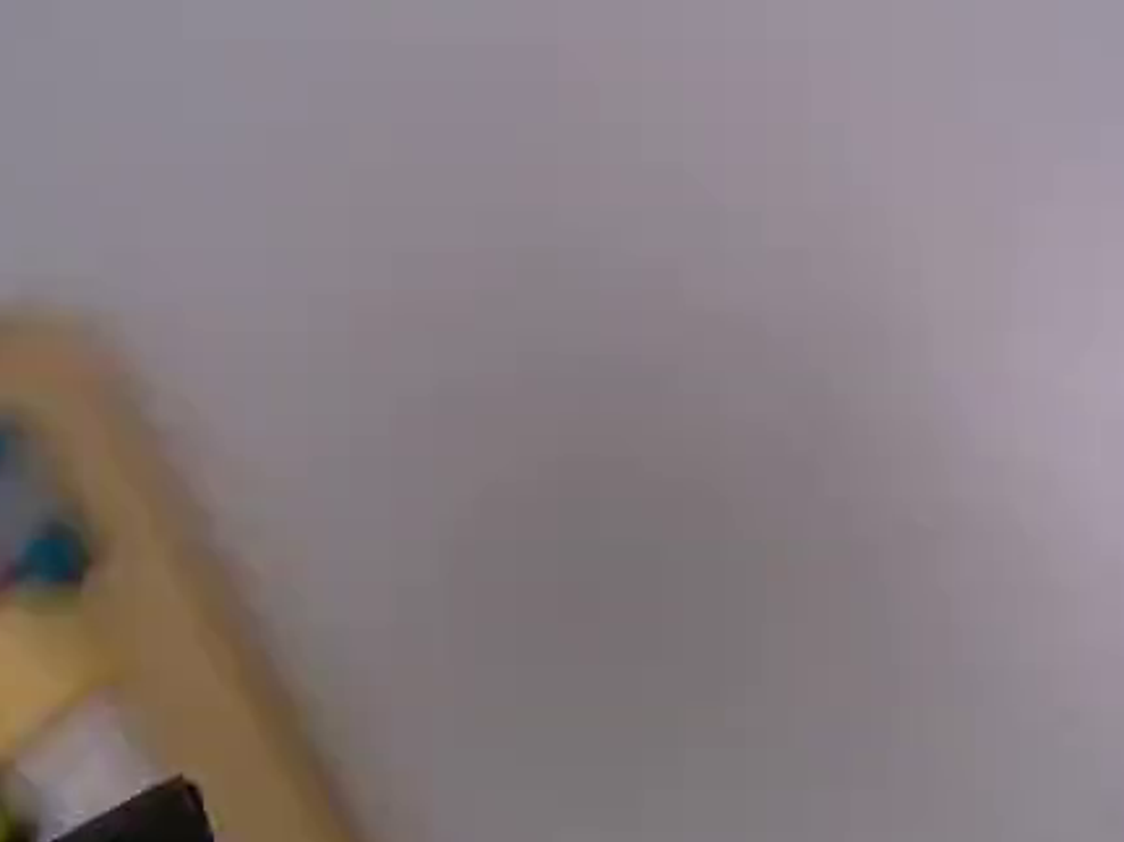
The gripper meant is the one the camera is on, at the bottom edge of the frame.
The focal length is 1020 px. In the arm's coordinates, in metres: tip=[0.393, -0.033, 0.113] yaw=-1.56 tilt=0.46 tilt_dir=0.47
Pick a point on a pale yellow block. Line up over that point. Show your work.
Pale yellow block: pixel (14, 666)
Where the gripper would land: (844, 589)
Error right in the picture ≈ -0.207 m
Error up in the picture ≈ -0.022 m
Picture right, in the arm's axes = (cos(yaw), sin(yaw)) = (cos(-1.56), sin(-1.56)) = (0.011, -1.000)
Picture up, in the arm's axes = (-sin(yaw), cos(yaw)) = (1.000, 0.011)
Move = error right × picture right + error up × picture up = -0.207 × (0.011, -1.000) + (-0.022) × (1.000, 0.011) = (-0.024, 0.207) m
Target = tip + move = (0.393, -0.033) + (-0.024, 0.207) = (0.369, 0.174) m
Length of the move = √((-0.024)² + 0.207²) = 0.208 m
Lined up to begin with (within 0.02 m)? 0.208 ≥ 0.02, so no
